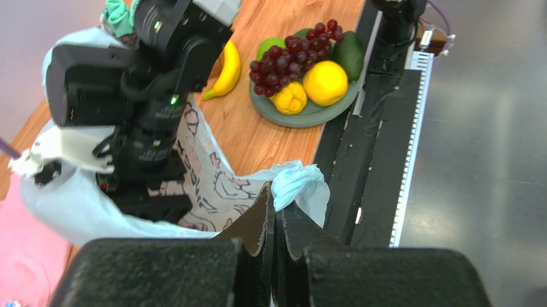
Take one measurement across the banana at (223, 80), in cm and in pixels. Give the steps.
Physical size ≈ 12.0 cm
Edge pixels: (216, 97), (238, 49)
Size in the image = sqrt((238 - 216)^2 + (97 - 49)^2) = 53 px
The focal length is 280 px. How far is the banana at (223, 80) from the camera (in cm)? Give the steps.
Distance = focal length * physical size / size in the image = 280 * 12.0 / 53 = 63.4 cm
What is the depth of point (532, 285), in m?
0.367
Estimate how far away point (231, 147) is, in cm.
54.2
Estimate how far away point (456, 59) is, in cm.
53.2
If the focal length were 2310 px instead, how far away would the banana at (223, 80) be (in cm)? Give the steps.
Distance = focal length * physical size / size in the image = 2310 * 12.0 / 53 = 523.0 cm
